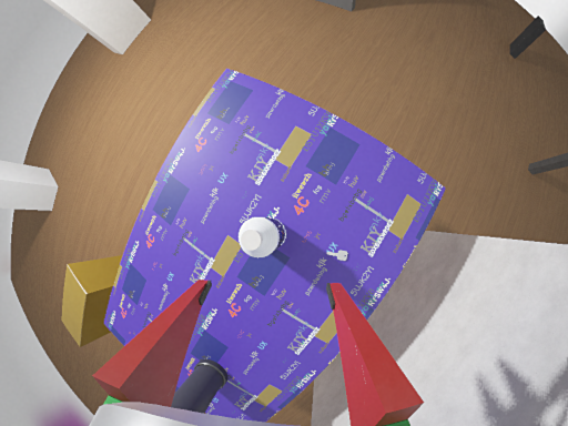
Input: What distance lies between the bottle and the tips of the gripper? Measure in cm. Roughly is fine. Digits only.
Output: 22
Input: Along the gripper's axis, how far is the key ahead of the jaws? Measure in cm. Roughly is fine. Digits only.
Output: 28
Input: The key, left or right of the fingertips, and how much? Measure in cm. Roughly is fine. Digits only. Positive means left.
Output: -11
